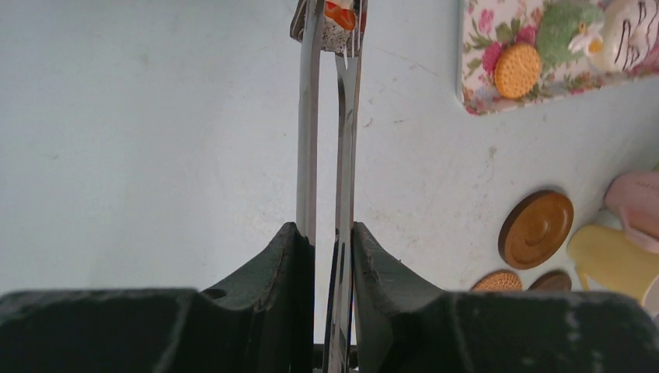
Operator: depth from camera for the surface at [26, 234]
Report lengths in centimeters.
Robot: 24.1 centimeters
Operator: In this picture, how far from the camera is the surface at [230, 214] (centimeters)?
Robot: 28.6 centimeters
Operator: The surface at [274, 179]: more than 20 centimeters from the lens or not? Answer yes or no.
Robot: yes
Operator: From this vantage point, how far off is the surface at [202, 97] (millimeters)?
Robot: 244 millimeters
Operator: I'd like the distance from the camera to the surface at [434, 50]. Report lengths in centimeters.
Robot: 29.0 centimeters
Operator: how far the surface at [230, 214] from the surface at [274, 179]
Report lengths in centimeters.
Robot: 4.8 centimeters
